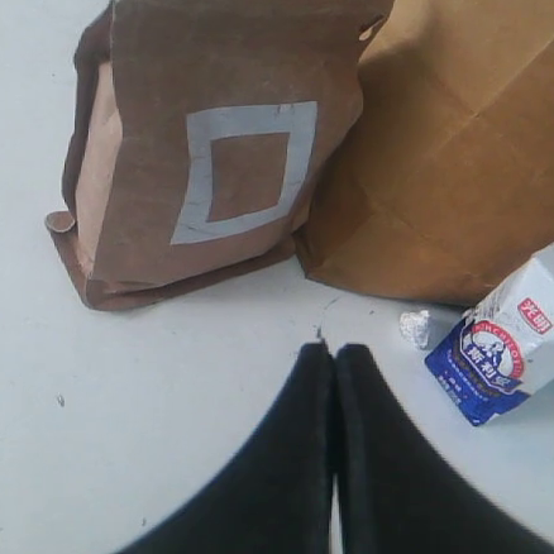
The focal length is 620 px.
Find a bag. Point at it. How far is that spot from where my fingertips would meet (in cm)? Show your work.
Where the fingertips would meet: pixel (335, 388), depth ≈ 12.0 cm
Bag: pixel (218, 95), depth ≈ 23.0 cm
Forward = object depth - fingertip depth = 23.0 - 12.0 = 11.0 cm
Right of the fingertips ≈ -4.2 cm
Down from the fingertips ≈ -7.9 cm
Distance = √(forward² + right² + down²) = √(11.0² + (-4.2)² + (-7.9)²) = 14.2 cm
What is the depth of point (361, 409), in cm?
9.0
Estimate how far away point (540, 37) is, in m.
0.247
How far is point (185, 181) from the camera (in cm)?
23.7
